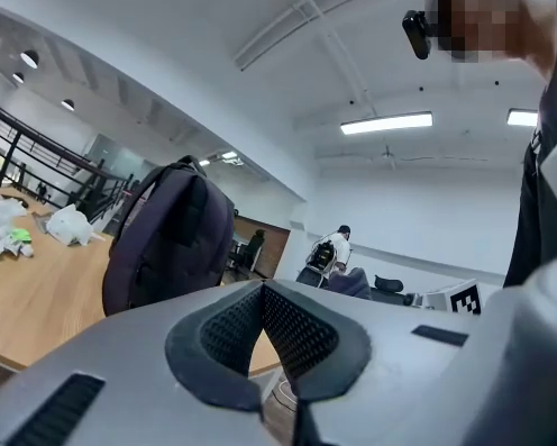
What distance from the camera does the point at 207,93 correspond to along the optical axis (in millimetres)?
1918

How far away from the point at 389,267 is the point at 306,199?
7.189 ft

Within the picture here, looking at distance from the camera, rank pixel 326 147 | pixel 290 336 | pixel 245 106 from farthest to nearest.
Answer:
1. pixel 326 147
2. pixel 245 106
3. pixel 290 336

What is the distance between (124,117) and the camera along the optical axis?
3.637 m

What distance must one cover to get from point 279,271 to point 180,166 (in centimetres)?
396.6

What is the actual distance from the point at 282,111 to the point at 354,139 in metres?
1.526

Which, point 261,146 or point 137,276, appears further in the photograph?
point 261,146

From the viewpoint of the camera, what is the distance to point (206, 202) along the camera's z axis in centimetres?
32.8

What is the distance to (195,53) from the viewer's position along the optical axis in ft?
5.145

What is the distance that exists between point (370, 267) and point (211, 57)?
4.428 metres

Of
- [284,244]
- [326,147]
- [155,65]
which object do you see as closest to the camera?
[155,65]

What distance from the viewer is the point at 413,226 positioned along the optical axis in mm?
2585

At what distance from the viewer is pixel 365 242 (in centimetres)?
307.1

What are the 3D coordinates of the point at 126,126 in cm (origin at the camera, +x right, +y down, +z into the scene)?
(-511.4, -310.0, 381.8)

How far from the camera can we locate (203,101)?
6.306ft

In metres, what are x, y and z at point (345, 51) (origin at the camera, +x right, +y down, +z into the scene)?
(0.790, -1.816, 1.237)

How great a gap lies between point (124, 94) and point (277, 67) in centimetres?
513.9

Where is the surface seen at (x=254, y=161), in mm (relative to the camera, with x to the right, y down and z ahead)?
(-405, -1052, 2740)

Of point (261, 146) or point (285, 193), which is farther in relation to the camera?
point (285, 193)

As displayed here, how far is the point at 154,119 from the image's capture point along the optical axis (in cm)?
435.9

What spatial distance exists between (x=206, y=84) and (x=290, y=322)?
2923mm

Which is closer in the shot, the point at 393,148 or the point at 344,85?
the point at 344,85

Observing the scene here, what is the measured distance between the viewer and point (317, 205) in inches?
153.19
